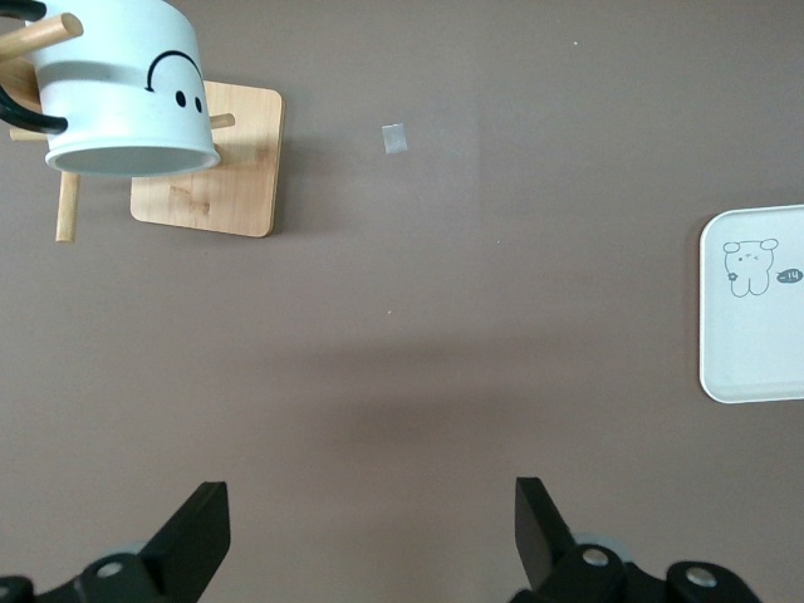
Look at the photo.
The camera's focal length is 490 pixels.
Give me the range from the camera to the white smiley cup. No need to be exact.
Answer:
around 26 cm
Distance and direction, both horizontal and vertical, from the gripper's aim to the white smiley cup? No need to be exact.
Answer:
left: 14 cm, up: 17 cm
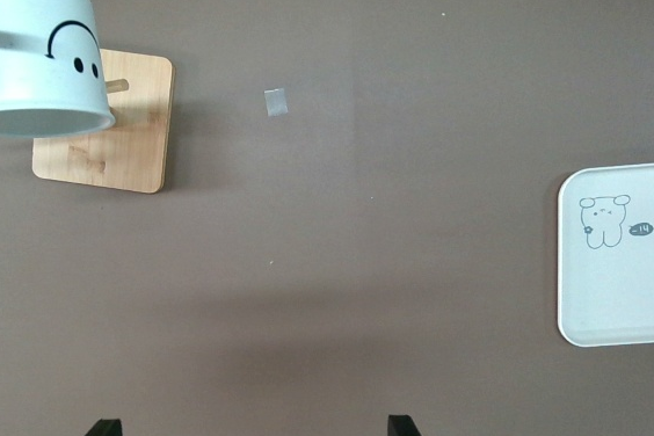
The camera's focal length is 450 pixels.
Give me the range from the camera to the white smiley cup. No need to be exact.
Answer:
around 26 cm
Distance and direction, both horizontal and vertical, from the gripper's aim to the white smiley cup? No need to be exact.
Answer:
left: 14 cm, up: 17 cm
